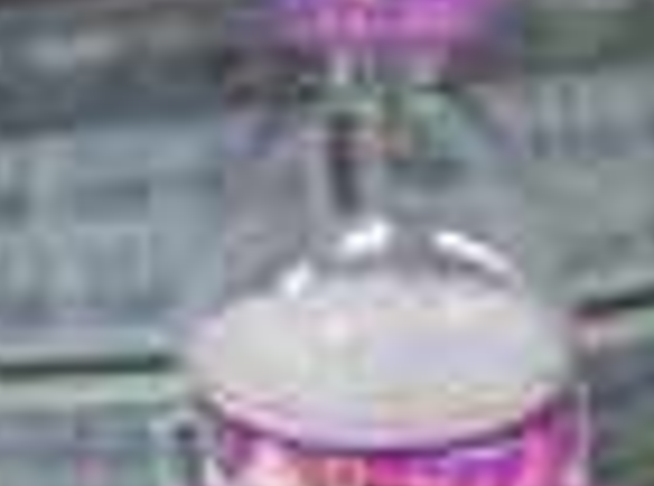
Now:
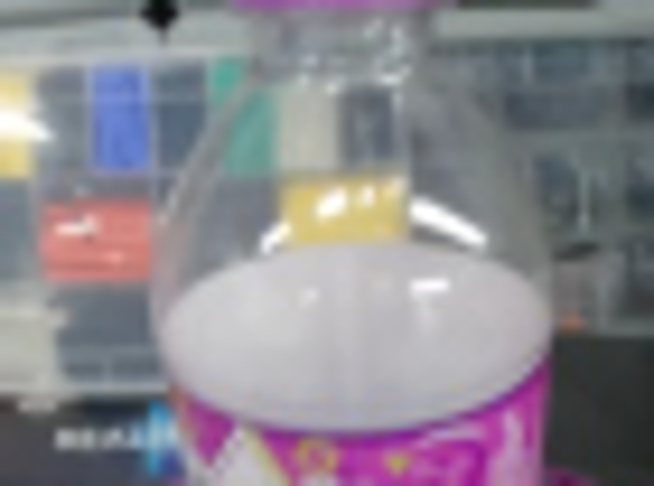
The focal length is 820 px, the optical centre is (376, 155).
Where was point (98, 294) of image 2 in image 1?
out of view
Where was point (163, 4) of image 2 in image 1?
hidden
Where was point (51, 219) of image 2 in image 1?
out of view
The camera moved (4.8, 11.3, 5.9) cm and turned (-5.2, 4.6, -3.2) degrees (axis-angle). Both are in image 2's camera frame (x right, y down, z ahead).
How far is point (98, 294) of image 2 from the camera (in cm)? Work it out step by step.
Same point in image 1: out of view, so can't triangulate
Depth by eye: about 29.5 cm
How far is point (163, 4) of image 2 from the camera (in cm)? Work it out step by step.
Same point in image 1: hidden, so can't triangulate
Depth by eye: about 33.4 cm
